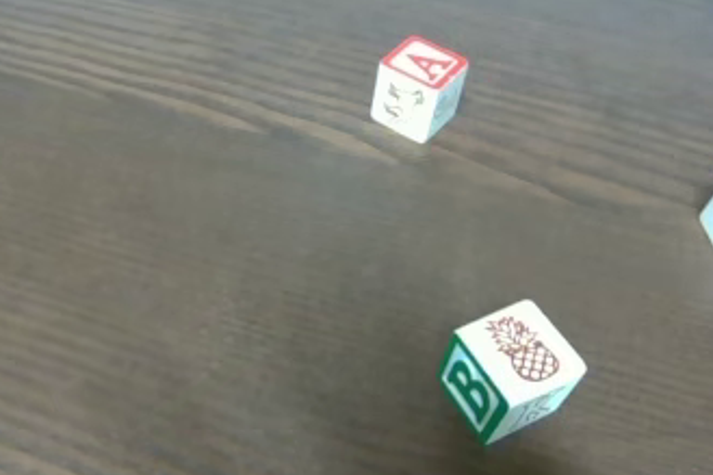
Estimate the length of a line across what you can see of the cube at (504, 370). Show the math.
True size ≈ 4.1 cm
Endpoints: (450, 398), (565, 341)
Apparent size = √((565 - 450)² + (398 - 341)²) = 128 px
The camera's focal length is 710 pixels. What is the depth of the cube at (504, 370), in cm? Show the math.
Depth = focal length × true size / apparent size = 710 × 4.1 / 128 = 22.7 cm
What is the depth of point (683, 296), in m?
0.273
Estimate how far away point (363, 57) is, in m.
0.356
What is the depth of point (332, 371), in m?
0.241
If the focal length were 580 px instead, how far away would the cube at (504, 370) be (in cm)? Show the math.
Depth = focal length × true size / apparent size = 580 × 4.1 / 128 = 18.6 cm
